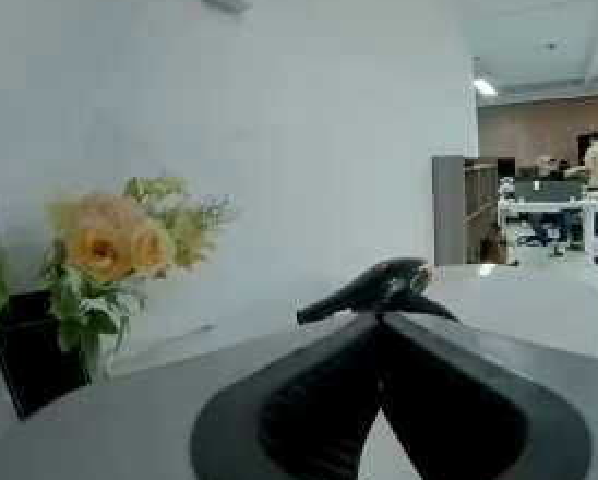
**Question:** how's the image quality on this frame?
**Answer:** Soft and low-res, a bit hazy, but adequately lit

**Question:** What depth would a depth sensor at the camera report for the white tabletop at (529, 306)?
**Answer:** 514 mm.

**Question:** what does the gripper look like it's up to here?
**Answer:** Reaching for or gripping a black hair dryer

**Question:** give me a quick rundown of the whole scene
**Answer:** A dark two-fingered gripper is over a pale tabletop, with a black hair-dryer-like object at its fingertips. Yellow and peach flowers in a dark container sit on the left against a white wall. On the right, past a grey shelf unit, there's an office area with desks and people.

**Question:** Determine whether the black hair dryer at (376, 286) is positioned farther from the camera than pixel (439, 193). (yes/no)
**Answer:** No.

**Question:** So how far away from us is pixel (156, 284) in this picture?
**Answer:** 508 mm.

